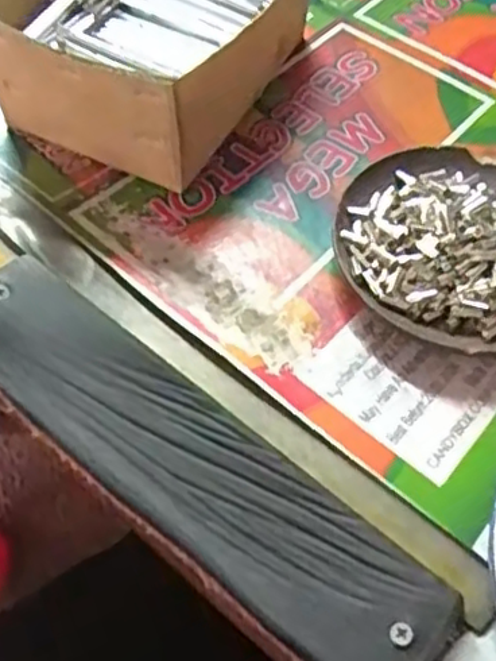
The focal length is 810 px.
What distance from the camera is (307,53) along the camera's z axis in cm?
45.8

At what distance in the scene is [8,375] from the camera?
0.33m

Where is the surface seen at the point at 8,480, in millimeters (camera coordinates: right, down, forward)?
(-300, 184, 1053)

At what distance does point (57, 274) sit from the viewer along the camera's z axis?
365mm

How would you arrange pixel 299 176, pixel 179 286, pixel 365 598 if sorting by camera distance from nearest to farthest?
pixel 365 598 < pixel 179 286 < pixel 299 176

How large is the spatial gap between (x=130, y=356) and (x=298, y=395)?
7.1 cm

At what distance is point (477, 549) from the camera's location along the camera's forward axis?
30.2 cm

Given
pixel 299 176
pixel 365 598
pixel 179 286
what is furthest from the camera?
pixel 299 176

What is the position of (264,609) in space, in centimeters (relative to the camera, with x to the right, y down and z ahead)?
(0.6, 9.3, 28.8)

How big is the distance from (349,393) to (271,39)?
7.15 inches

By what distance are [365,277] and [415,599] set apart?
13.1 centimetres

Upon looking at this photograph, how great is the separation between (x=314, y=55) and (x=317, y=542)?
0.28 m

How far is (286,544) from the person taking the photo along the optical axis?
297 mm

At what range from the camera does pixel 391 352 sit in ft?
1.15

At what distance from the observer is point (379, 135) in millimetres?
423

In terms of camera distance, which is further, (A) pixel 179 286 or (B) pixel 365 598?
(A) pixel 179 286

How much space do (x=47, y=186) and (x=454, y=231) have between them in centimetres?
19.7

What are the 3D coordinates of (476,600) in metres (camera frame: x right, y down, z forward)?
(0.081, 0.094, 0.296)

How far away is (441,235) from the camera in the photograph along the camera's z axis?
353 mm

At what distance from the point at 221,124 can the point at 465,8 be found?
0.659 ft

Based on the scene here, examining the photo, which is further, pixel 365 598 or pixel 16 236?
pixel 16 236

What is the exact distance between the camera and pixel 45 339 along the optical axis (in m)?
0.34

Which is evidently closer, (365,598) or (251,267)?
(365,598)
